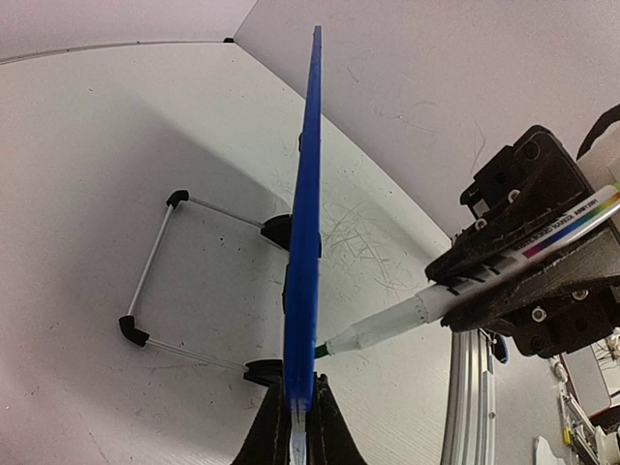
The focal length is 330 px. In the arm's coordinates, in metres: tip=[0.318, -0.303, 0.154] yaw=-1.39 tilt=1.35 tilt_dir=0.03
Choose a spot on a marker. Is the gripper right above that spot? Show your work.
Marker: at (438, 299)
Spot straight below the gripper: (177, 446)
Gap right in the picture: about 0.014 m
Gap up in the picture: about 0.013 m
Picture right, in the arm's axes = (cos(yaw), sin(yaw)) = (cos(-1.39), sin(-1.39)) = (0.180, -0.984)
Picture up, in the arm's axes = (-sin(yaw), cos(yaw)) = (0.984, 0.180)
Move = gap right * picture right + gap up * picture up = 0.014 * (0.180, -0.984) + 0.013 * (0.984, 0.180) = (0.015, -0.011) m
Target = tip + move = (0.318, -0.303) + (0.015, -0.011) = (0.333, -0.314) m
Length of the move = sqrt(0.015^2 + (-0.011)^2) = 0.019 m
Lined up (within 0.02 m)? 0.019 < 0.02, so yes
